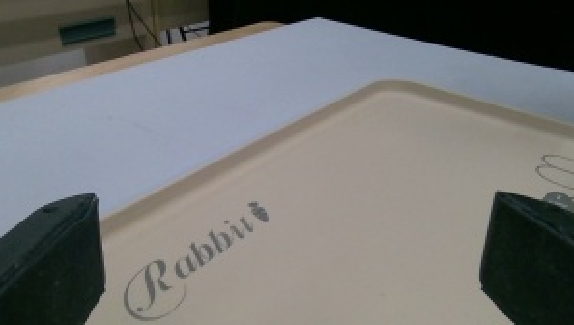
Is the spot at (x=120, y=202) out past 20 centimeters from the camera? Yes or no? Yes
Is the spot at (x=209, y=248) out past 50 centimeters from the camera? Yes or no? No
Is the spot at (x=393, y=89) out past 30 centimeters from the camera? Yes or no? Yes
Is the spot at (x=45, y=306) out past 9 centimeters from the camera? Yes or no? No
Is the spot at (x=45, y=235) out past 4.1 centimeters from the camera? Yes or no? Yes
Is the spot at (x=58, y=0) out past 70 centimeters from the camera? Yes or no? Yes
